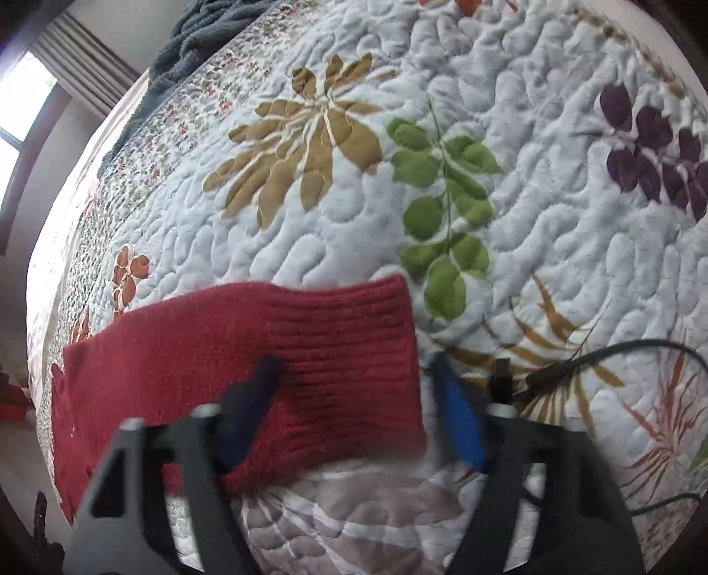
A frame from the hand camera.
Which of these is closer to the viewer: point (x=349, y=514) or point (x=206, y=452)?
Answer:
point (x=206, y=452)
Judging by depth only, is point (x=422, y=82) nearer to the viewer than point (x=236, y=183)? (Y/N)
Answer:
Y.
Of point (x=186, y=93) and point (x=314, y=179), which is a longer way from the camera?
Answer:
point (x=186, y=93)
So how far is point (x=186, y=93) from point (x=422, y=82) in cm? Roughly is fine.
Answer:
30
Kindly provide the distance between point (x=251, y=479) and point (x=349, y=514). Give it in cm. Roughly is fine.
Answer:
5
Report the depth value at point (x=251, y=479). Give it in cm. Roughly is fine.
Answer:
10
